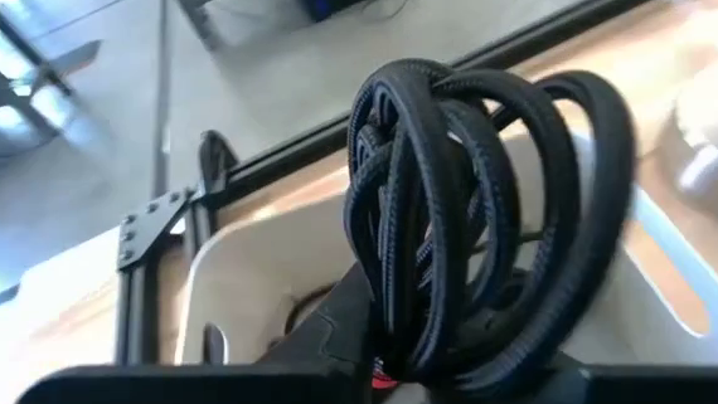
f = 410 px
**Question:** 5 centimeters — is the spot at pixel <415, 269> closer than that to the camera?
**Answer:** No.

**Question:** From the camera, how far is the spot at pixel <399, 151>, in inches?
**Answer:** It's about 2.8 inches away.

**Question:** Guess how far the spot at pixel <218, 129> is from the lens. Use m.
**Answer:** The spot at pixel <218, 129> sits about 2.004 meters away.

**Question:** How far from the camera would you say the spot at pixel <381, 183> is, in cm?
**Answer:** About 8.2 centimeters from the camera.

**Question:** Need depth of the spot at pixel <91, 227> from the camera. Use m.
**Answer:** It's about 1.776 meters away.

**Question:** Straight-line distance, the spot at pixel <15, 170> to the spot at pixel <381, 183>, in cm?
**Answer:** roughly 295.5 centimeters

